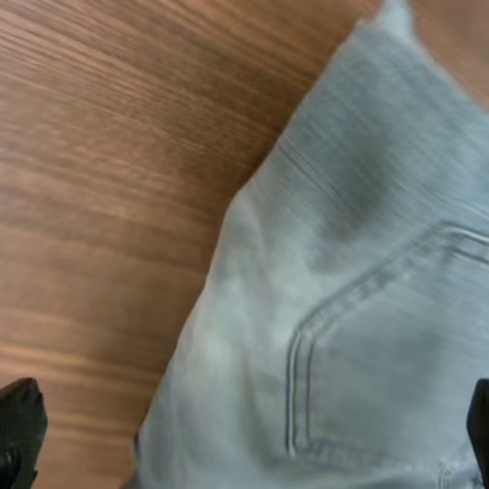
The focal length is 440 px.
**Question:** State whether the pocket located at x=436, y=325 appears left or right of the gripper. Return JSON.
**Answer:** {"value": "right"}

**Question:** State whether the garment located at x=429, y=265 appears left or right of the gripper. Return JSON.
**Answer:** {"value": "right"}

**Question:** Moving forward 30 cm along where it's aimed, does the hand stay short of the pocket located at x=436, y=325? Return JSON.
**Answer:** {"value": false}

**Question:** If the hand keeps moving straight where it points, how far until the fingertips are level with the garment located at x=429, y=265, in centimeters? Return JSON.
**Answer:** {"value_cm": 13.3}

